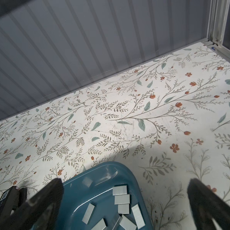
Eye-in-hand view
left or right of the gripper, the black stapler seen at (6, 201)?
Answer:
left
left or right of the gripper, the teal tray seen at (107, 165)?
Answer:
left
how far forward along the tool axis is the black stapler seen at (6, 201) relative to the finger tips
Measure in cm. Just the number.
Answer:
9.5
